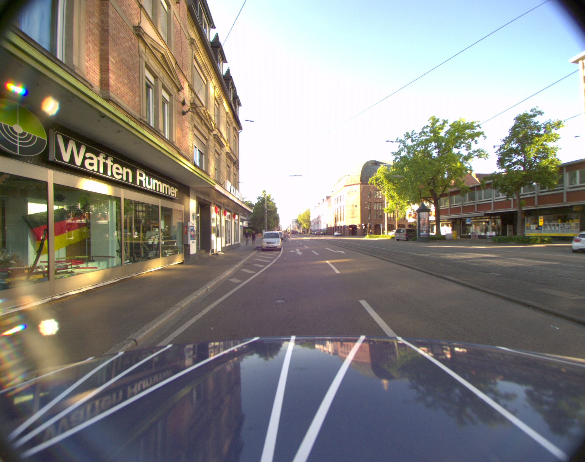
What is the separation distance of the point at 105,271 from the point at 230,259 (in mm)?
6555

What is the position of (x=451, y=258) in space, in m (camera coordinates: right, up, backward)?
(8.11, -1.31, -10.53)

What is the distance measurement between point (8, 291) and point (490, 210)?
40.4m

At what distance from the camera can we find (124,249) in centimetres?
699

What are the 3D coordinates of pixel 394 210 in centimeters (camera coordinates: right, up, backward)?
(2106, 481, -4277)

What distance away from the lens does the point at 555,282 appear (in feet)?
18.8

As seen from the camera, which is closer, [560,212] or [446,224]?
[560,212]

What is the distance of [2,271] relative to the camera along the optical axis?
4075 mm

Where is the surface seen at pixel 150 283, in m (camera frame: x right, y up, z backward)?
(-4.55, -1.60, -6.53)

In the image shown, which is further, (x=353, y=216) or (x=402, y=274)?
(x=353, y=216)

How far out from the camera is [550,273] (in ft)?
22.8

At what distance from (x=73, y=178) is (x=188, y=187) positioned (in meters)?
4.97

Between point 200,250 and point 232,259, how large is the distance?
2.50 metres

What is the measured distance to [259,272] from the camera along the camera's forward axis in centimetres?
857

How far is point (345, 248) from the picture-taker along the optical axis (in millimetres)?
17619

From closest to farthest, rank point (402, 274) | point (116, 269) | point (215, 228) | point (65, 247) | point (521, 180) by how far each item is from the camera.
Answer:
1. point (65, 247)
2. point (116, 269)
3. point (402, 274)
4. point (215, 228)
5. point (521, 180)

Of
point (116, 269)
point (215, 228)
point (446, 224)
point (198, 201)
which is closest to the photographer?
point (116, 269)

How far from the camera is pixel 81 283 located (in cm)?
464

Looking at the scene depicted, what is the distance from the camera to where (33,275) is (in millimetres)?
4260

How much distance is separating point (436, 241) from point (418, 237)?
221 centimetres

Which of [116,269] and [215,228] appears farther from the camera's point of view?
[215,228]

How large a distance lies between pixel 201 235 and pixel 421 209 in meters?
27.8

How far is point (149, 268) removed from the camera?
275 inches
